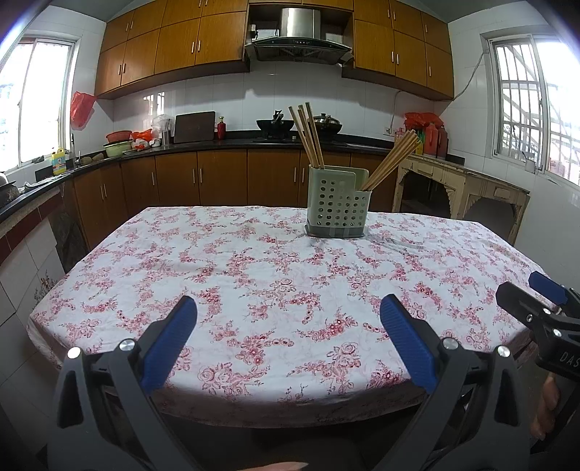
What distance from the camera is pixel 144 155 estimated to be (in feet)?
4.670

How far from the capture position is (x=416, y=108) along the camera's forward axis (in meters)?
1.836

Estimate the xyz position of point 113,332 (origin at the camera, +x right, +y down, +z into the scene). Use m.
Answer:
(-0.221, 0.120, 0.196)

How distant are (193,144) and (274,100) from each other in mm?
848

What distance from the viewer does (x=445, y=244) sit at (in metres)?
0.471

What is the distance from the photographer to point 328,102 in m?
1.835

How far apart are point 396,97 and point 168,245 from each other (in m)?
2.442

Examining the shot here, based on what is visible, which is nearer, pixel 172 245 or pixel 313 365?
pixel 313 365

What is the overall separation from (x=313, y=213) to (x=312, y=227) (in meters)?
0.031

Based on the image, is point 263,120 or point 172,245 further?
point 263,120

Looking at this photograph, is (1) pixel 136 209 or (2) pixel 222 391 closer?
(2) pixel 222 391

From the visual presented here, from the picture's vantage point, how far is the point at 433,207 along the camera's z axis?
4.425 feet

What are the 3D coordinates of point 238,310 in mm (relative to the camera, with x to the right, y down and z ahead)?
(-64, 94, 269)

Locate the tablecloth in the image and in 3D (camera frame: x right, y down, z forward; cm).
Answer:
[254,275], at (-5.4, 6.1, 33.7)

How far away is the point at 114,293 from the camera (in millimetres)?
256

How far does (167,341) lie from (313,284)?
10.46 inches

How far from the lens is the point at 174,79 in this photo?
1.539 metres

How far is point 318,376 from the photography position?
0.619 ft
